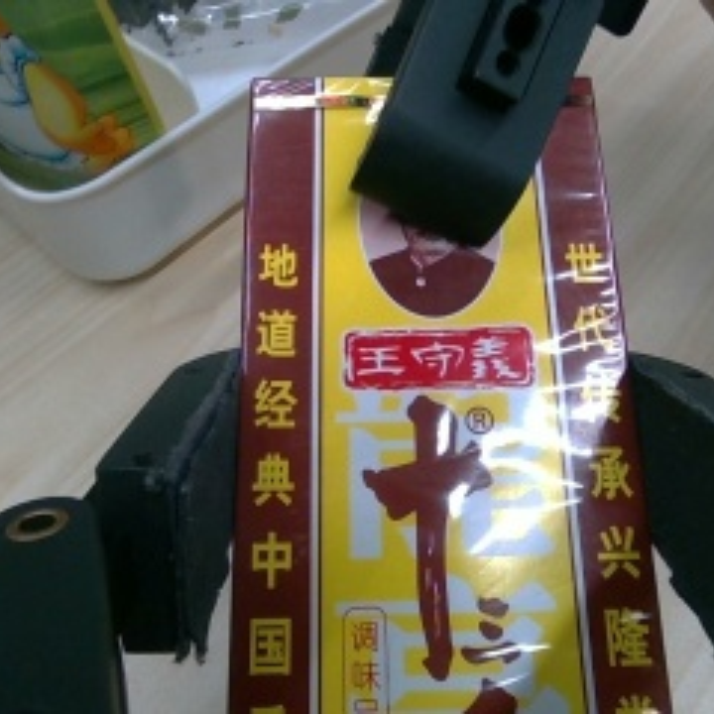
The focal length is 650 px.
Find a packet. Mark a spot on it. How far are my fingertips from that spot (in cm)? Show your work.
Where the fingertips would meet: at (432, 399), depth: about 11.4 cm
Packet: at (444, 590), depth: about 7.5 cm
Forward = object depth - fingertip depth = 7.5 - 11.4 = -3.9 cm
Right of the fingertips: about -0.2 cm
Down from the fingertips: about 2.0 cm
Distance = sqrt(forward^2 + right^2 + down^2) = sqrt((-3.9)^2 + (-0.2)^2 + 2.0^2) = 4.4 cm
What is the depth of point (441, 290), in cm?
8.8
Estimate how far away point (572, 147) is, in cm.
9.5
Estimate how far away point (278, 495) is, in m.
0.078
